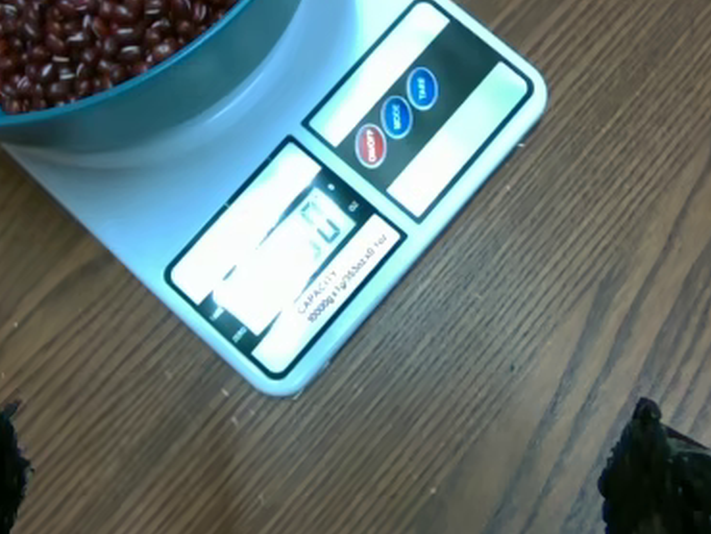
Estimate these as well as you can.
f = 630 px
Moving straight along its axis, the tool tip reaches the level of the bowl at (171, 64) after 3.0 inches.
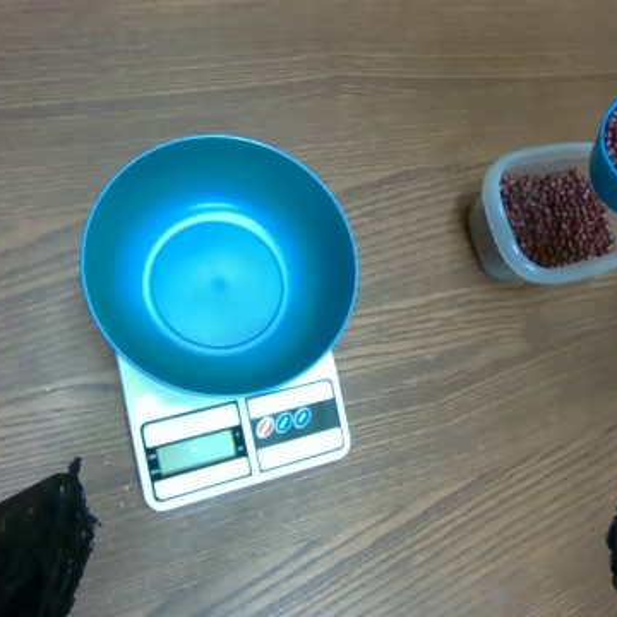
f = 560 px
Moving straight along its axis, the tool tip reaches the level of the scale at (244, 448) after 9.7 inches.
